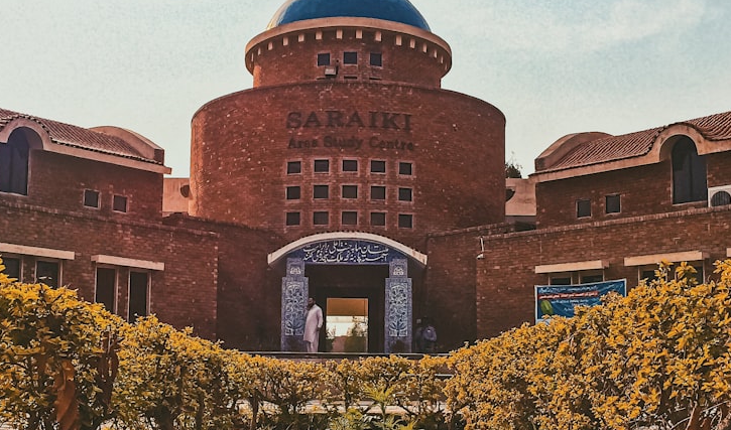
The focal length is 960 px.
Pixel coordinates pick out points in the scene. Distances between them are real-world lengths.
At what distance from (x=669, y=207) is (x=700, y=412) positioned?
21.0 metres

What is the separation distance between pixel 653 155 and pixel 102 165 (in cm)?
1548

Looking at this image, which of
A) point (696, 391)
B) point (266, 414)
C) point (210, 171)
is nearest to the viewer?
point (696, 391)

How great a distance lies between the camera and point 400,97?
31.9m

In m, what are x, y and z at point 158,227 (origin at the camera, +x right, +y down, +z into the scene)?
(-5.48, 0.32, 25.29)

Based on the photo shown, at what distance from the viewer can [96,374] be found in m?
5.73

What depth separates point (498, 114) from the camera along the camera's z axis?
34792 millimetres

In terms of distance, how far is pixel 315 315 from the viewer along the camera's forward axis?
25982 millimetres

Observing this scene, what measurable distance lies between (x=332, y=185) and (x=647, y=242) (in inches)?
459

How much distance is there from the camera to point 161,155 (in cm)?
3024

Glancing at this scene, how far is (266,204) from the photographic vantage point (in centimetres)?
3151

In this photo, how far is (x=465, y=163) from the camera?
3298cm

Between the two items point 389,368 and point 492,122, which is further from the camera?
point 492,122

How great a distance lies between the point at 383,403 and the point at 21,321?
3.49 meters

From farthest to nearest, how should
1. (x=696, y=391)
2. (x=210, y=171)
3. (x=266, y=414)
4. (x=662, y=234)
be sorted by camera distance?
(x=210, y=171)
(x=662, y=234)
(x=266, y=414)
(x=696, y=391)

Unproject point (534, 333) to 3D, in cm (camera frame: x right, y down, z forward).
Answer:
(150, 106, 855)

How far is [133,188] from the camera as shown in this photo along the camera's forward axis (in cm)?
2855

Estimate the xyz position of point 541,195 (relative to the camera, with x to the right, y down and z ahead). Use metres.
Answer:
(5.22, -0.57, 28.35)

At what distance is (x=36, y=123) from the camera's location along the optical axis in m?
25.5

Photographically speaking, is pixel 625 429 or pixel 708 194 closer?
pixel 625 429

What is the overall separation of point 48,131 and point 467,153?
553 inches

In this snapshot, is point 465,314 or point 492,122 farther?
point 492,122

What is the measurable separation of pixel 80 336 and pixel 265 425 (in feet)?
20.5
